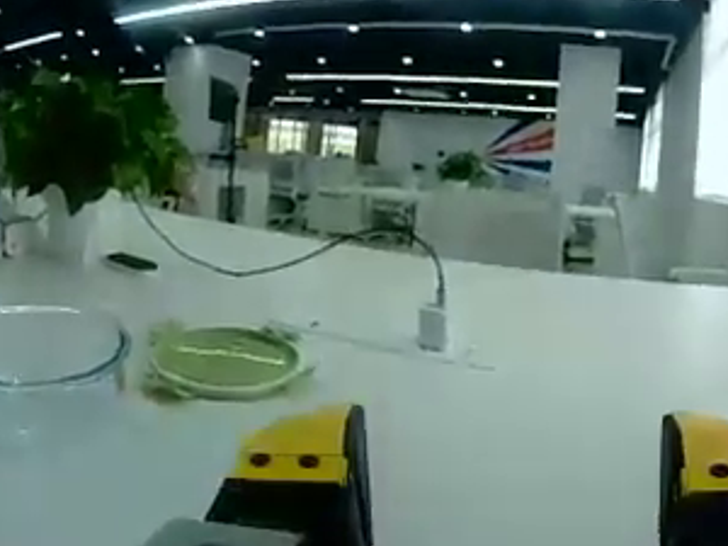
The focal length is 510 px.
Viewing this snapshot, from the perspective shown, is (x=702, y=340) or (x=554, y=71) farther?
(x=554, y=71)

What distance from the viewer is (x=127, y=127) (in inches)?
28.96

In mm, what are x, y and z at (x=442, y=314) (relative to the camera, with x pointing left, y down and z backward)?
(-88, 47, -581)

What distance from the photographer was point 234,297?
763 mm

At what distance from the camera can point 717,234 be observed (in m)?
2.574

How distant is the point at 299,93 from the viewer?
18.470 ft

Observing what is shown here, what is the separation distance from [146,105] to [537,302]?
737 millimetres

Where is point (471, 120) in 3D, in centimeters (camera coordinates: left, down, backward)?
(-110.0, -159.1, -510.7)

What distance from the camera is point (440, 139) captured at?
5205mm

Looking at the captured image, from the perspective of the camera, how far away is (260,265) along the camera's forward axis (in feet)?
3.297

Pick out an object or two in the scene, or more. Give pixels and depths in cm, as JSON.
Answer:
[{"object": "flat round green lid", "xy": [222, 357], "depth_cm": 53.3}]

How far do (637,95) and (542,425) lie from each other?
556.1 centimetres

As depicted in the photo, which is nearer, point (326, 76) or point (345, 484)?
point (345, 484)

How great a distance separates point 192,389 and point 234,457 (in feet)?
0.374

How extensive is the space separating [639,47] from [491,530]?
18.638ft

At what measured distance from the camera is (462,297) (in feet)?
2.806

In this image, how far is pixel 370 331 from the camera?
26.06 inches

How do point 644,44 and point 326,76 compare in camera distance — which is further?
point 326,76
